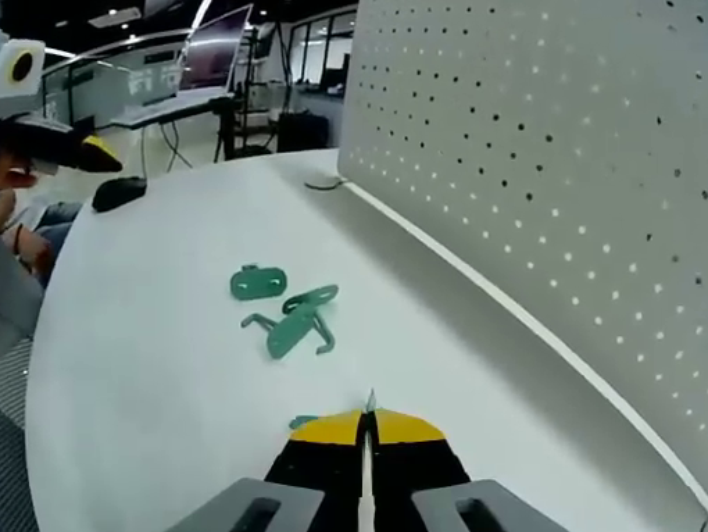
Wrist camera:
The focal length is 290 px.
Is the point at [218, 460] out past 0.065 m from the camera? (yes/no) yes
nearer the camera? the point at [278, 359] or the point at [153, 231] point at [278, 359]
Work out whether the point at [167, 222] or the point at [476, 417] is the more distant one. point at [167, 222]
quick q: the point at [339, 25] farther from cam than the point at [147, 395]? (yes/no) yes
